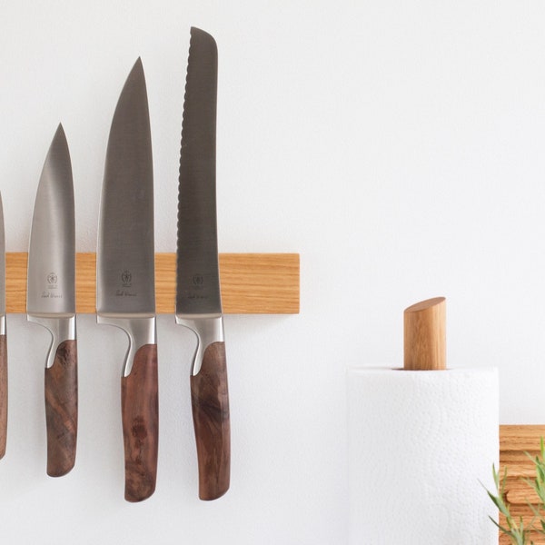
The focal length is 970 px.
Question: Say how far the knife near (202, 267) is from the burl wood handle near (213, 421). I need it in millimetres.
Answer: About 124 millimetres

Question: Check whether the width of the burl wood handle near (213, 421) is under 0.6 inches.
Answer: No

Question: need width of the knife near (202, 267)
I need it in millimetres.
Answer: About 32 millimetres

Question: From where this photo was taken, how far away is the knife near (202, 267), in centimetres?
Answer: About 78.7 centimetres

